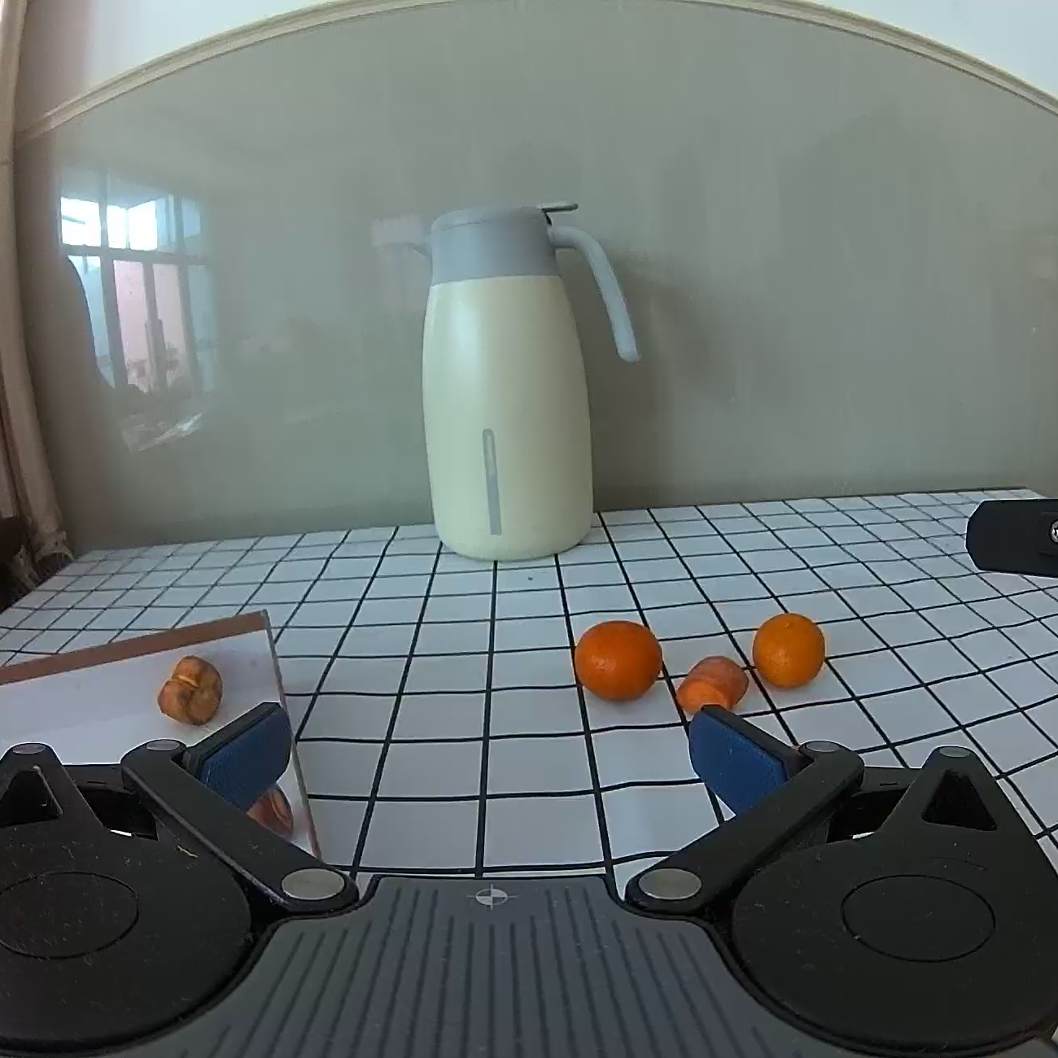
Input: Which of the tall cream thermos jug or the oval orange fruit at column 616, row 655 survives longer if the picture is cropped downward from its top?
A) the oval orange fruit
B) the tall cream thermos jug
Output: A) the oval orange fruit
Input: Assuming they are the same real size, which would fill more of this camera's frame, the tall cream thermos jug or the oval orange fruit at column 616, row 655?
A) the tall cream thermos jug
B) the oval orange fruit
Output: B) the oval orange fruit
